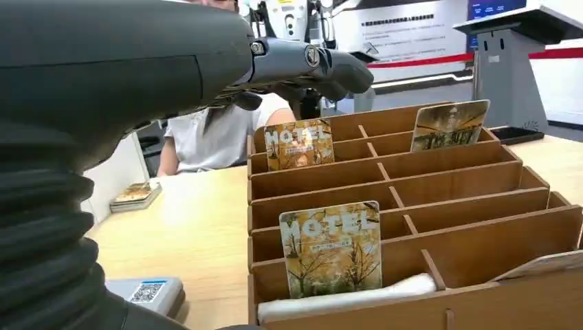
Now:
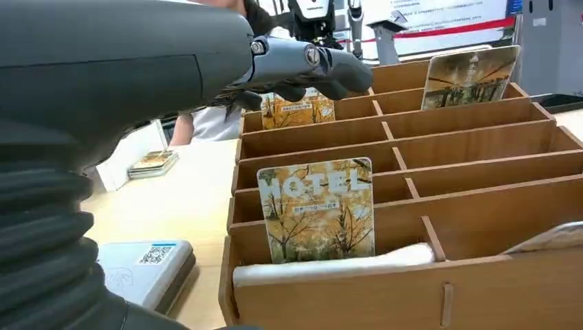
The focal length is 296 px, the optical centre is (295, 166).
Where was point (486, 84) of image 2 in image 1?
[464, 130]
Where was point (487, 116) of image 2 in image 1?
[466, 157]
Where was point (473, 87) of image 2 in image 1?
[453, 132]
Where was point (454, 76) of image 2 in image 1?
[437, 124]
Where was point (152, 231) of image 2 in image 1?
[139, 268]
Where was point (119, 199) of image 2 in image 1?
[101, 234]
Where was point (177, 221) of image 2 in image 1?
[166, 258]
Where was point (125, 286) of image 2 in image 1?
hidden
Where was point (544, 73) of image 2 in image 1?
[503, 105]
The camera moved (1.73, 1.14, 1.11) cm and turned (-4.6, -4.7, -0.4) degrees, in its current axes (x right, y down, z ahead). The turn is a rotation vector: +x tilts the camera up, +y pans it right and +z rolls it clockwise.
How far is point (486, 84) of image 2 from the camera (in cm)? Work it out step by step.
In image 1: (464, 130)
Lens distortion: small
With the camera's turn undone = (464, 130) rotated by (4.6, 4.7, 0.4) degrees = (501, 104)
Parallax in y = 104 - 84 = 20 px
Pixels from centre = 104 - 166 = -62 px
Depth = (focal length × move down - pixels from centre × move ahead) / parallax = (296 × 1.14 - (-62) × 1.11) / 20 = (337.44 - (-68.82)) / 20 = 406.26 / 20 = 20.3 cm
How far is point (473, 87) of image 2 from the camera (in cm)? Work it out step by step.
In image 1: (453, 132)
Lens distortion: small
With the camera's turn undone = (453, 132) rotated by (4.6, 4.7, 0.4) degrees = (488, 107)
Parallax in y = 107 - 87 = 20 px
Pixels from centre = 107 - 166 = -59 px
Depth = (focal length × move down - pixels from centre × move ahead) / parallax = (296 × 1.14 - (-59) × 1.11) / 20 = (337.44 - (-65.49)) / 20 = 402.93 / 20 = 20.1 cm
